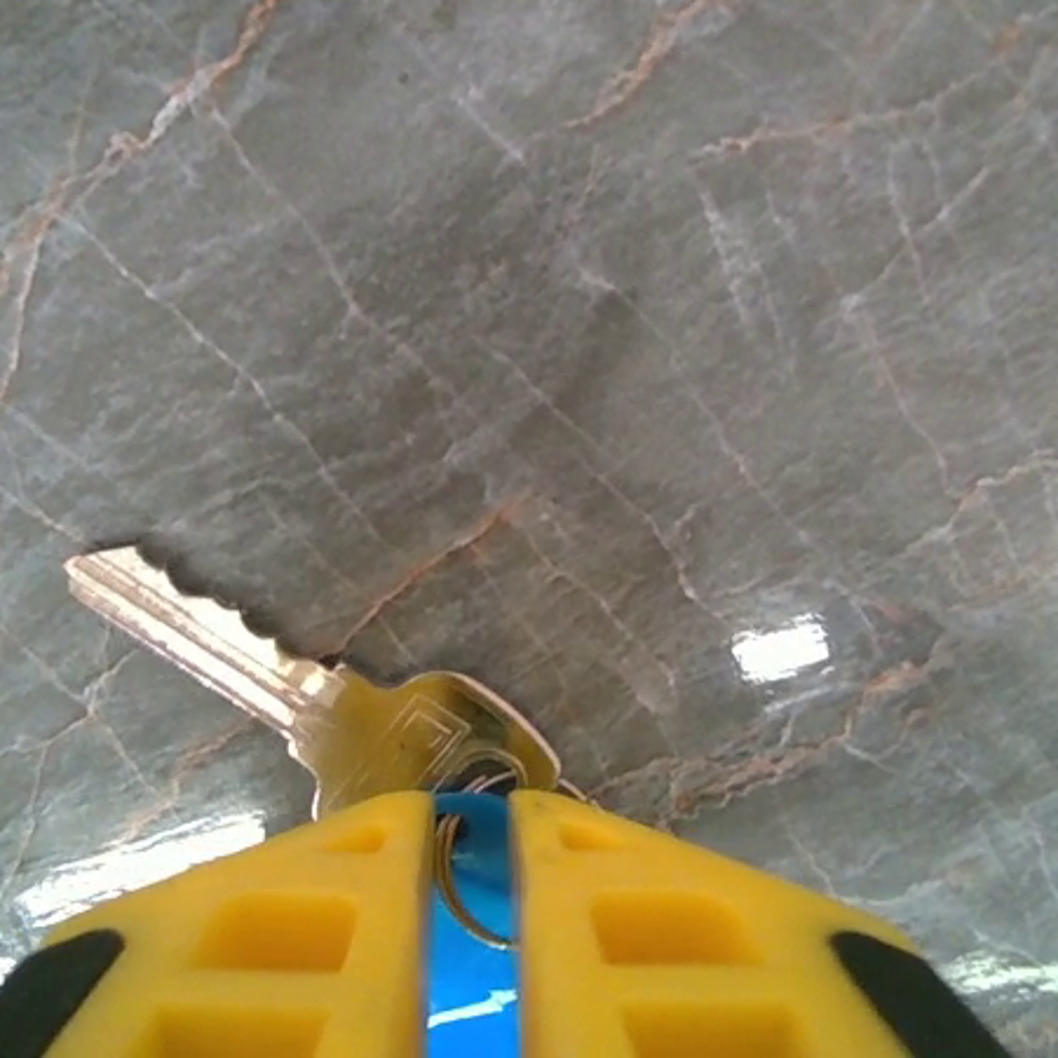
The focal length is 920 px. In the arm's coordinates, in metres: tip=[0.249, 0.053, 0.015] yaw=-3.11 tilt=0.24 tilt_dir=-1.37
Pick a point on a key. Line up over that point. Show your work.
Key: at (219, 634)
Spot straight below the gripper: (477, 832)
Gap right in the picture ≈ -0.026 m
Gap up in the picture ≈ 0.020 m
Picture right, in the arm's axes = (cos(yaw), sin(yaw)) = (cos(-3.11), sin(-3.11)) = (-1.000, -0.032)
Picture up, in the arm's axes = (-sin(yaw), cos(yaw)) = (0.032, -1.000)
Move = gap right × picture right + gap up × picture up = -0.026 × (-1.000, -0.032) + 0.020 × (0.032, -1.000) = (0.027, -0.019) m
New position = tip + move = (0.249, 0.053) + (0.027, -0.019) = (0.276, 0.034) m
Length of the move = √(0.027² + (-0.019)²) = 0.033 m
Already lined up (within 0.02 m)? 0.033 ≥ 0.02, so no
